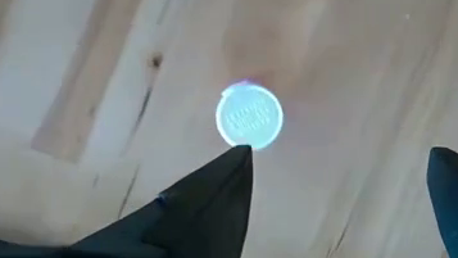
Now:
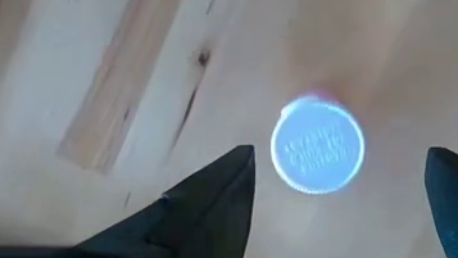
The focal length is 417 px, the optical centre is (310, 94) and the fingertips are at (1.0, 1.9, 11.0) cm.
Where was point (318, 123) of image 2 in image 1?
[249, 100]
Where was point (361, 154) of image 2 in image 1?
[280, 121]
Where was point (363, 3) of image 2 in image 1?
[281, 13]
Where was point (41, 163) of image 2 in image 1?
[16, 157]
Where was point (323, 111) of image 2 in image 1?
[253, 91]
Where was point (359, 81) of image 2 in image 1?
[281, 73]
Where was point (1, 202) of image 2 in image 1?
out of view
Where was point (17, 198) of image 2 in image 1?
out of view
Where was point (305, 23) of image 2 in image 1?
[238, 30]
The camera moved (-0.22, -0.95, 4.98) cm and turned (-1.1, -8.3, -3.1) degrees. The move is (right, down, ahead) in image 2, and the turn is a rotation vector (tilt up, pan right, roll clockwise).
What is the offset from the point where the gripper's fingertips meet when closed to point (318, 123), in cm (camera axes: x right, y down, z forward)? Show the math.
Same point in image 1: (249, 100)
Lens distortion: small
With the camera's turn undone = (249, 100) rotated by (1.1, 8.3, 3.1) degrees = (310, 90)
Disparity in y = 90 - 123 = -33 px
Pixels from centre = 90 - 94 = -4 px
Depth = (focal length * move down - pixels from centre * move ahead) / disparity = (417 * (-0.95) - (-4) * 4.98) / (-33) = (-396.15 - (-19.92)) / (-33) = -376.23 / (-33) = 11.4 cm
Right of the camera = (x - centre x) * depth / focal length = (318 - 310) * 11.4 / 417 = 0.2 cm
Down from the camera = (y - centre y) * depth / focal length = (123 - 94) * 11.4 / 417 = 0.8 cm
From the fingertips = (right, down, depth) - fingertips = (0.2, 0.8, 11.4) - (1.0, 1.9, 11.0) = (-0.8, -1.1, 0.4) cm
Between the fingers? maybe
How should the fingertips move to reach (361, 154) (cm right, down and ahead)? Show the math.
Same point in image 1: (280, 121)
Lens distortion: small
With the camera's turn undone = (280, 121) rotated by (1.1, 8.3, 3.1) degrees = (339, 113)
Disparity in y = 113 - 154 = -41 px
Pixels from centre = 113 - 94 = 19 px
Depth = (focal length * move down - pixels from centre * move ahead) / disparity = (417 * (-0.95) - 19 * 4.98) / (-41) = (-396.15 - 94.62) / (-41) = -490.77 / (-41) = 12.0 cm
Right of the camera = (x - centre x) * depth / focal length = (361 - 310) * 12.0 / 417 = 1.5 cm
Down from the camera = (y - centre y) * depth / focal length = (154 - 94) * 12.0 / 417 = 1.7 cm
From the fingertips = (right, down, depth) - fingertips = (1.5, 1.7, 12.0) - (1.0, 1.9, 11.0) = (0.5, -0.2, 1.0) cm
Between the fingers? maybe
